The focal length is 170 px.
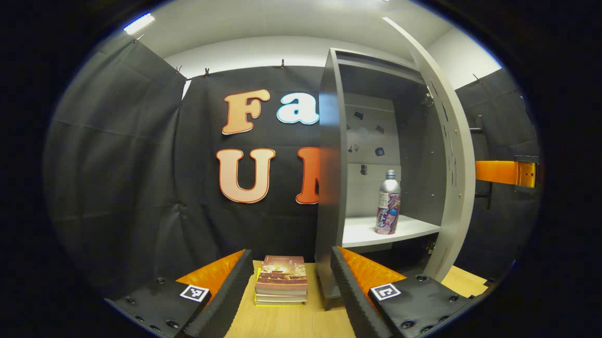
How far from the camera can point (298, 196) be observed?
795 mm

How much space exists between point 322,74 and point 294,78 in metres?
0.18

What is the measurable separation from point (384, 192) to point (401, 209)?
326 millimetres

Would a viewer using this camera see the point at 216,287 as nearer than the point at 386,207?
Yes

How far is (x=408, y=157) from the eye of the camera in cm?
59.5

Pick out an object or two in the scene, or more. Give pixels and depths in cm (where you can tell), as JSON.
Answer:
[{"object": "grey cabinet", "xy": [329, 194]}, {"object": "wooden table", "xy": [281, 324]}, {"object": "white shelf", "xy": [365, 230], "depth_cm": 44.5}, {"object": "silver bottle", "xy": [388, 202], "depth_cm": 39.5}]

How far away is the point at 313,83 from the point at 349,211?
0.82 m

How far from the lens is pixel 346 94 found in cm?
67.3

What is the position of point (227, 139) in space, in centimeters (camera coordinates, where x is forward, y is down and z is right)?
(81.3, -18.0, -38.1)

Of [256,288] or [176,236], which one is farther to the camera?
[176,236]

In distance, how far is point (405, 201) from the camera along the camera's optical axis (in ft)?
1.96

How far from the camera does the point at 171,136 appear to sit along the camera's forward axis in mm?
730

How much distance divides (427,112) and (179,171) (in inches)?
45.94

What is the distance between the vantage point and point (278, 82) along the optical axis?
87.2 cm

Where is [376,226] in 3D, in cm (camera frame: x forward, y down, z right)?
(42.3, 18.5, 22.0)

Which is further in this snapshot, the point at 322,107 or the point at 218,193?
the point at 218,193

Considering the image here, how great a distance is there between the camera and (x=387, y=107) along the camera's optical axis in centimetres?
67.5

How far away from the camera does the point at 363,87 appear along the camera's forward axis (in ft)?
1.87
